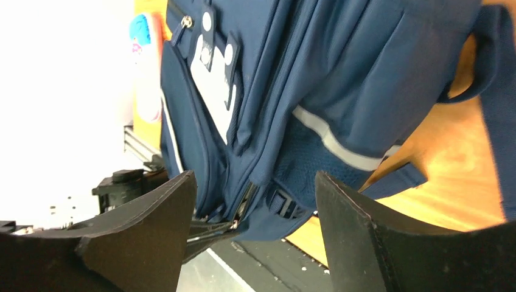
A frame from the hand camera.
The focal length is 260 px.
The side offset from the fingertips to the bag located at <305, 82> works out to 3.7 cm right.
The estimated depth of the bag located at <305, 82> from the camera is 16.2 cm.
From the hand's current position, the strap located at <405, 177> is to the right.
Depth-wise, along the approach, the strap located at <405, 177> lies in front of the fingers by 4.8 cm.
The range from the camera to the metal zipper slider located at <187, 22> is 28.1 cm.
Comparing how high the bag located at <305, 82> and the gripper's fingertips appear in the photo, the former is higher.
